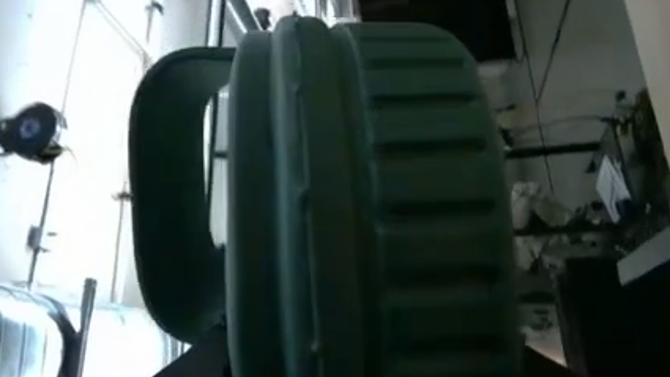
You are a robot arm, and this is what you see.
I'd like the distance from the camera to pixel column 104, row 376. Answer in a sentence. The camera is separated from pixel column 104, row 376 by 231 cm.
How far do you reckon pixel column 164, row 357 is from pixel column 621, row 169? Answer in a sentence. The real-world distance between pixel column 164, row 357 and pixel column 621, row 169 is approximately 266 cm.
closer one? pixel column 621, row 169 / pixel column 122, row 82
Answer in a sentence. Between pixel column 621, row 169 and pixel column 122, row 82, the one closer to the camera is pixel column 621, row 169.
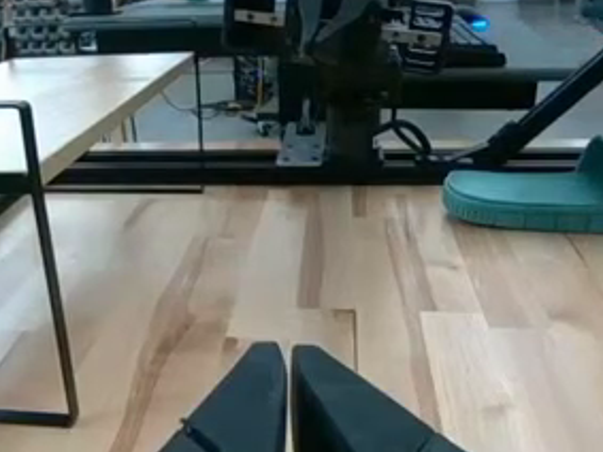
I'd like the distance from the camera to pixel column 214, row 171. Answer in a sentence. The camera is separated from pixel column 214, row 171 by 78 cm.
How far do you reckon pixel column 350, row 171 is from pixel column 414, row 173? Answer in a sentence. The real-world distance between pixel column 350, row 171 and pixel column 414, row 173 is approximately 7 cm.
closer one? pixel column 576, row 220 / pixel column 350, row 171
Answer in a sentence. Between pixel column 576, row 220 and pixel column 350, row 171, the one closer to the camera is pixel column 576, row 220.
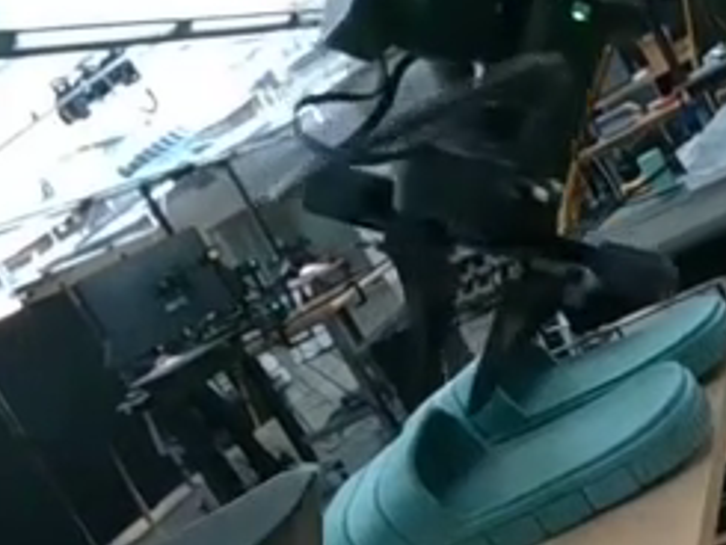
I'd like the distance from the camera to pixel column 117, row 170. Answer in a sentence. The camera is separated from pixel column 117, row 170 by 514 cm.
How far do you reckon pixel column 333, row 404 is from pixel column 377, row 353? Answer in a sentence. The real-world distance between pixel column 333, row 404 and pixel column 377, row 353 is approximately 73 cm.
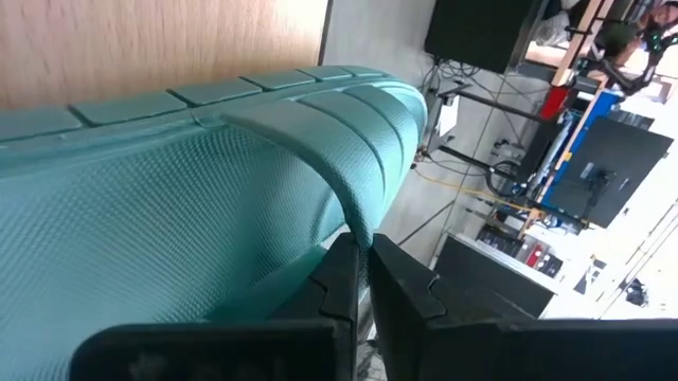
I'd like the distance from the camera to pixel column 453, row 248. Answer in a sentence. The camera is separated from pixel column 453, row 248 by 497 cm.
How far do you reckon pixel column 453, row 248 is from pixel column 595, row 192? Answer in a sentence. The real-world distance between pixel column 453, row 248 and pixel column 595, row 192 is approximately 280 cm.
